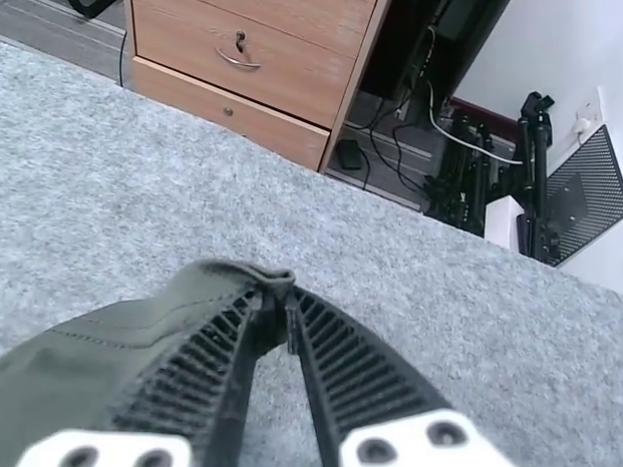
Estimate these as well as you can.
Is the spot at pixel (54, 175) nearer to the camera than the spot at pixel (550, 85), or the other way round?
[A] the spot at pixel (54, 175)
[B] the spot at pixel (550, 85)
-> A
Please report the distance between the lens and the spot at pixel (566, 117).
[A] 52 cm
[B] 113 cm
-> B
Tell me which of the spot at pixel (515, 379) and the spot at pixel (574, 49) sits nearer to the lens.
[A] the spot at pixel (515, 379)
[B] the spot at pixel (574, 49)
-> A
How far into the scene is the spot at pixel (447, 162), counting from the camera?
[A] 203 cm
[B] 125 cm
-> B
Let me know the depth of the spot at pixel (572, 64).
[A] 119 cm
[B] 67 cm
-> A
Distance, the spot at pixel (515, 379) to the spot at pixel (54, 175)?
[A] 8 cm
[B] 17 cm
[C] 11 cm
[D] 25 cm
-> D
